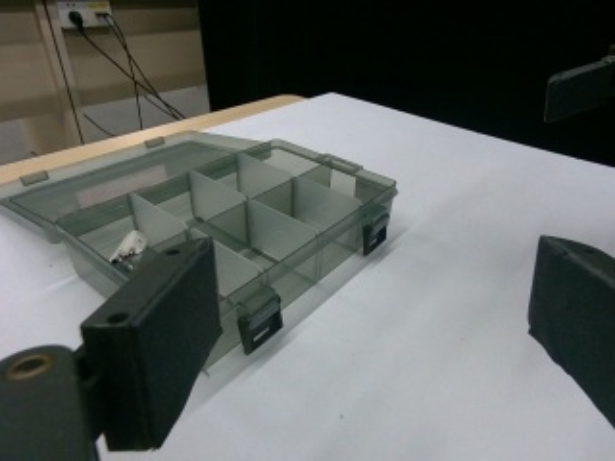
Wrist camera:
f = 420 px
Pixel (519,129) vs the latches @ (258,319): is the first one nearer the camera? No.
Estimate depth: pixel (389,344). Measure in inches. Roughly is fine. 9 in.
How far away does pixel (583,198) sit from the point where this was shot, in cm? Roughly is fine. 39 cm.
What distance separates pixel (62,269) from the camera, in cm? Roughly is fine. 29 cm.
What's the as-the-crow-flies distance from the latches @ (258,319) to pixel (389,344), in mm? 76 mm.
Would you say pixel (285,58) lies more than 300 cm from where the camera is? No.
